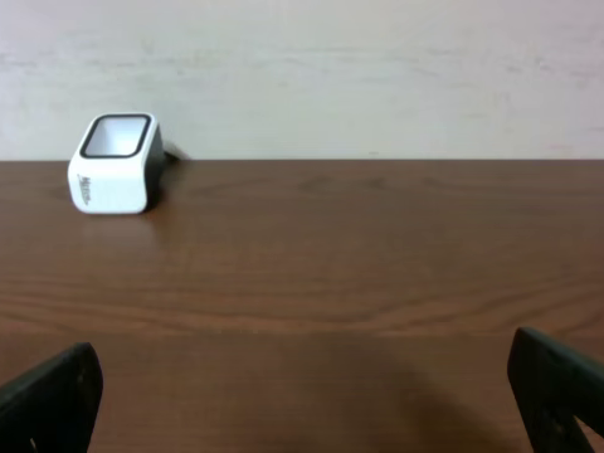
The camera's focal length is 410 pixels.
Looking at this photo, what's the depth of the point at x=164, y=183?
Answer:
543mm
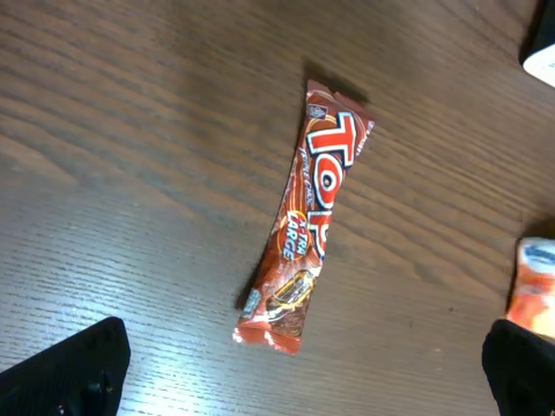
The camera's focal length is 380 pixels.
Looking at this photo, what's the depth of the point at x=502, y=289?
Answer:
310mm
